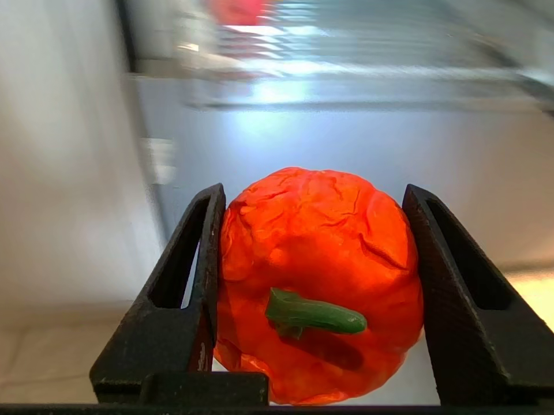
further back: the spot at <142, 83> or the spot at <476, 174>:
The spot at <476, 174>.
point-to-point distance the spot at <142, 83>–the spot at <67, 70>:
157 mm.
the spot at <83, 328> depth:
1104 mm.
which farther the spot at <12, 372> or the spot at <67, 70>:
The spot at <12, 372>.
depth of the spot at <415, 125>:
640 mm.
